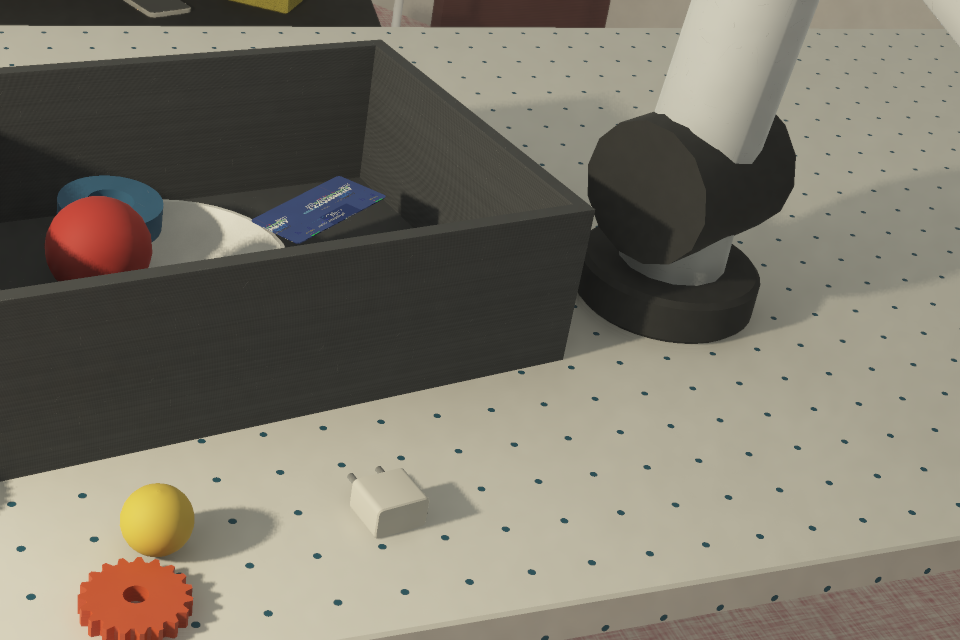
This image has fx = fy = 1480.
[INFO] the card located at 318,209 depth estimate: 1077 millimetres.
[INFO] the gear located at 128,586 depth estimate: 771 millimetres.
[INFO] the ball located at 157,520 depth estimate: 786 millimetres.
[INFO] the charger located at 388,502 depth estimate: 846 millimetres.
